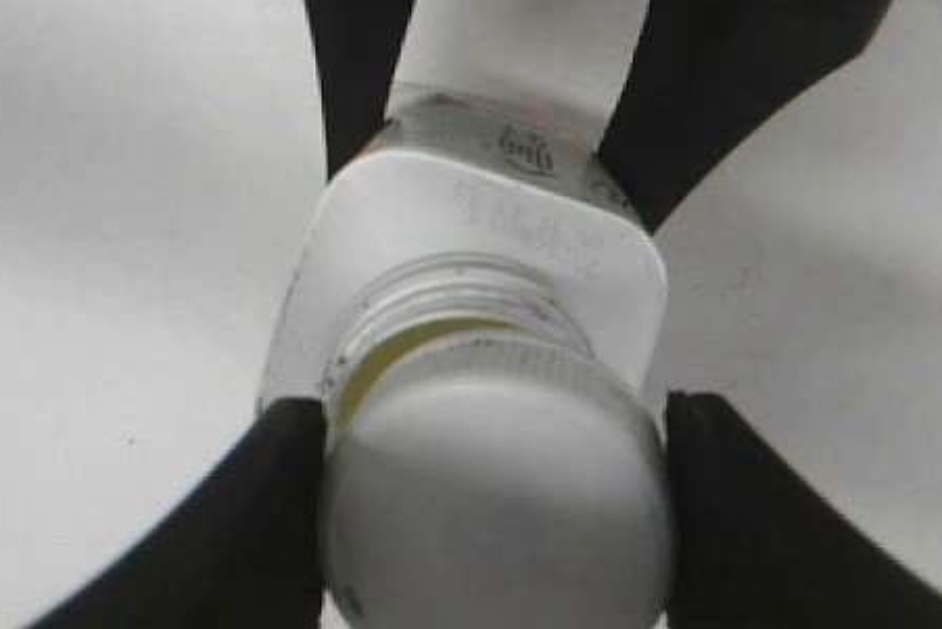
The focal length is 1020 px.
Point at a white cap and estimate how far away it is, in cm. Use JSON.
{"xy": [496, 510], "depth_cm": 10.9}
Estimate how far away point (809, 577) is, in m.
0.081
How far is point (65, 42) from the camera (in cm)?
23.5
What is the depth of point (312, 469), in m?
0.107
